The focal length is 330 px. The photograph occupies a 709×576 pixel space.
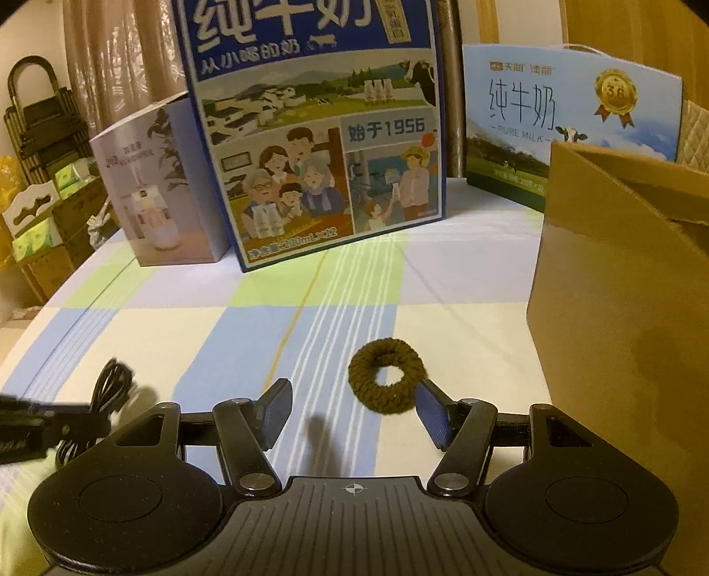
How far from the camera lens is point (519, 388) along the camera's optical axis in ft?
0.573

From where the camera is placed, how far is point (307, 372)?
0.208 m

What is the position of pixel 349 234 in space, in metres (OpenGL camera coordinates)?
(-0.004, 0.070, -0.319)

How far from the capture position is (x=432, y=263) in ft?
0.926

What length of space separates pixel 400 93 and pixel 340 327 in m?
0.209

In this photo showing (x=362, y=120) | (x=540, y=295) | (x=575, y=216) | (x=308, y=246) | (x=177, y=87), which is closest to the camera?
(x=575, y=216)

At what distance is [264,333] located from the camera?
0.789 feet

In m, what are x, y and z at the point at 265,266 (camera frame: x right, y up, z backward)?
(-0.085, 0.038, -0.312)

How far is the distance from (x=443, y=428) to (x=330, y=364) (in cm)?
11.8

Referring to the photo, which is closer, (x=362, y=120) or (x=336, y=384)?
(x=336, y=384)

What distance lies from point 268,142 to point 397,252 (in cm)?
15.1

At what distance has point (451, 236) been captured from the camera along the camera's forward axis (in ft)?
1.027

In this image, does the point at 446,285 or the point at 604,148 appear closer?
the point at 604,148

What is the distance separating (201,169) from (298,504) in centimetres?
32.1

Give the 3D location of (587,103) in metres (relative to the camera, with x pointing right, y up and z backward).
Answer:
(0.229, 0.199, -0.219)

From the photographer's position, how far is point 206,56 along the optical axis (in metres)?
0.183

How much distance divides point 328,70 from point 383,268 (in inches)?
7.00

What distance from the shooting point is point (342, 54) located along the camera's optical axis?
0.213m

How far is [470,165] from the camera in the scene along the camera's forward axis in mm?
397

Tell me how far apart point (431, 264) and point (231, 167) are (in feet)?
0.623

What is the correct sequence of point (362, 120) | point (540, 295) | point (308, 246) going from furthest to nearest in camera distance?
point (308, 246) > point (362, 120) > point (540, 295)

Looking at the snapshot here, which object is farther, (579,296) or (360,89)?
(360,89)

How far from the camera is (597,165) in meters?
0.133
